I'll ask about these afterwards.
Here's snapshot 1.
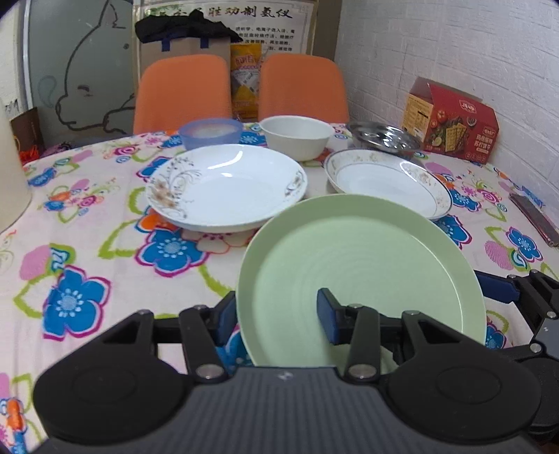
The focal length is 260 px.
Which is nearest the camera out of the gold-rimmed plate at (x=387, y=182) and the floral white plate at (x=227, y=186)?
floral white plate
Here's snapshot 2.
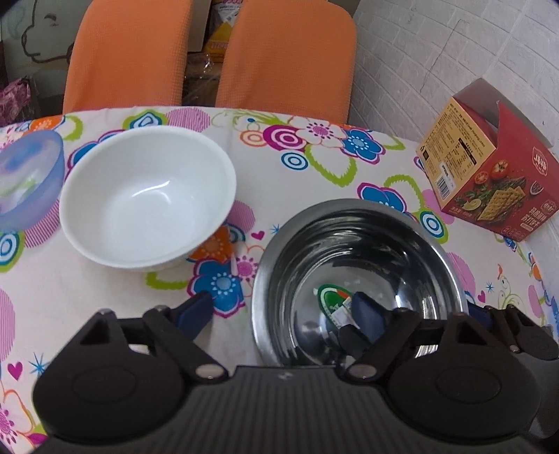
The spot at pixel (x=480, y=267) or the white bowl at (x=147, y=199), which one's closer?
white bowl at (x=147, y=199)
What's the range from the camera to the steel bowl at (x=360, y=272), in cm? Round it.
17
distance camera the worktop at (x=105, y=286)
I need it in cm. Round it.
14
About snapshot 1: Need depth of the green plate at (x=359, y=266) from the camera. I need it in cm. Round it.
18
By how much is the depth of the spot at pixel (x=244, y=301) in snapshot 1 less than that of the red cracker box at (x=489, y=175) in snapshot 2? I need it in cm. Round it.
8
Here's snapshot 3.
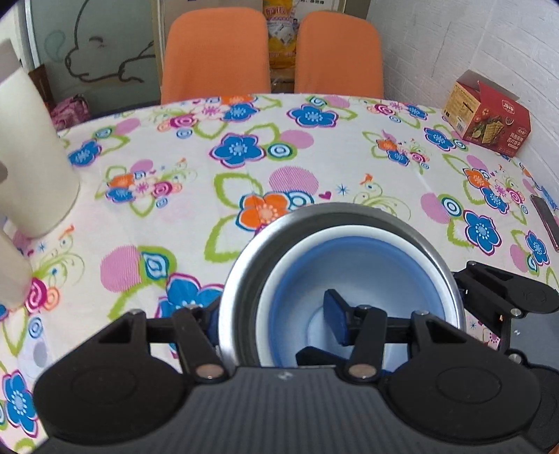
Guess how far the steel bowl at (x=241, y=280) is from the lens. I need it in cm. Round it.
12
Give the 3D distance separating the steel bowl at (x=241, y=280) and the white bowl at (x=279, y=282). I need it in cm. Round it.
2
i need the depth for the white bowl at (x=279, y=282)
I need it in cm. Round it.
12
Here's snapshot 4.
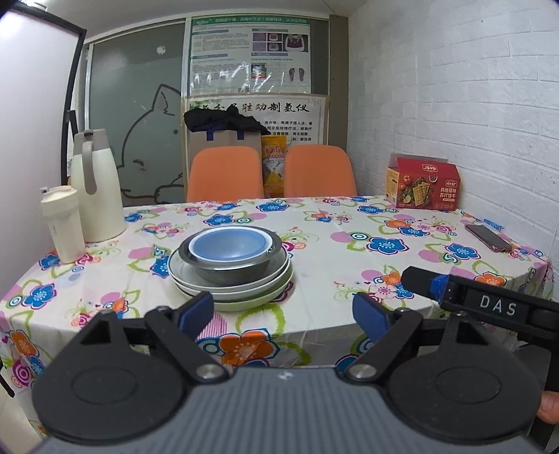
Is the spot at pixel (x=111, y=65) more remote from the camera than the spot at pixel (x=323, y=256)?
yes
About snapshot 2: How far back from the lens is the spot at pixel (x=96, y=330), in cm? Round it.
7
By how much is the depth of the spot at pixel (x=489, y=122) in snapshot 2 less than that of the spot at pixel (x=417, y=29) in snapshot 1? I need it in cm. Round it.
37
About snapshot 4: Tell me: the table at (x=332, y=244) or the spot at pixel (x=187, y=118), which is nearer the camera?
table at (x=332, y=244)
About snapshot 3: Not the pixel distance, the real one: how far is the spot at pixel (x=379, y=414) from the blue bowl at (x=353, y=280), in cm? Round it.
11
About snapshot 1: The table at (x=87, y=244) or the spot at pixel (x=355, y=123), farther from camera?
spot at pixel (x=355, y=123)
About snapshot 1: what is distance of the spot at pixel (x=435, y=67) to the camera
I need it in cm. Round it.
61
